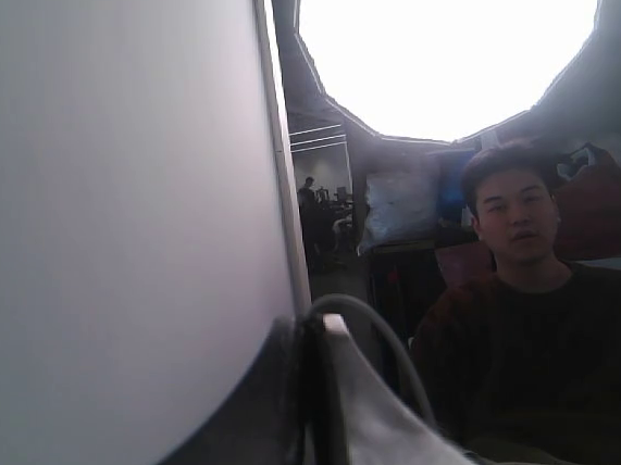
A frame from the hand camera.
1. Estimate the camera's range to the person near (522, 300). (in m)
1.251
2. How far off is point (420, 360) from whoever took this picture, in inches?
50.4
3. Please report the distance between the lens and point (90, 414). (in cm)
71.1
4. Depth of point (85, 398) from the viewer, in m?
0.704
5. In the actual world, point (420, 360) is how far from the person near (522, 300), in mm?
272
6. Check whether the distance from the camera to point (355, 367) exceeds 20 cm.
No
